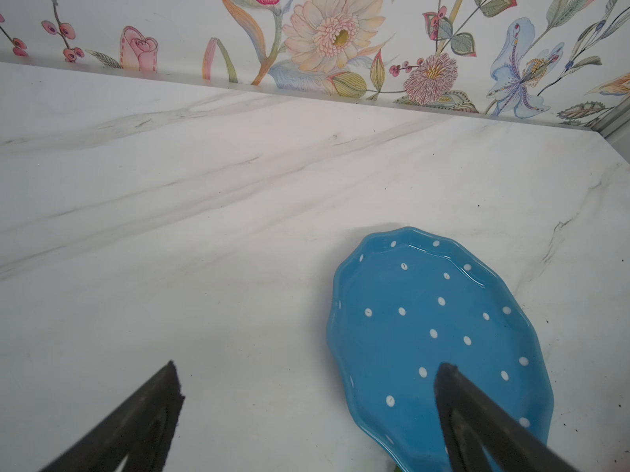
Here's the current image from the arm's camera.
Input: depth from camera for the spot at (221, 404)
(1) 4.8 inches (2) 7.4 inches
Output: 2
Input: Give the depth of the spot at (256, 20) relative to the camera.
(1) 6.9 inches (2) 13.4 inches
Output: 2
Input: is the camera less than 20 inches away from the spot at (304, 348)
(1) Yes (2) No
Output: 1
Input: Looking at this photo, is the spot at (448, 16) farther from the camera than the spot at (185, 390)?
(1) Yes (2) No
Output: 1
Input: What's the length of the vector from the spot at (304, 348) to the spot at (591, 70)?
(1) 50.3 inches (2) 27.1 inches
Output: 2
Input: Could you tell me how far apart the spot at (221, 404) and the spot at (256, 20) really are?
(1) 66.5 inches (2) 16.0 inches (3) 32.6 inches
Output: 2
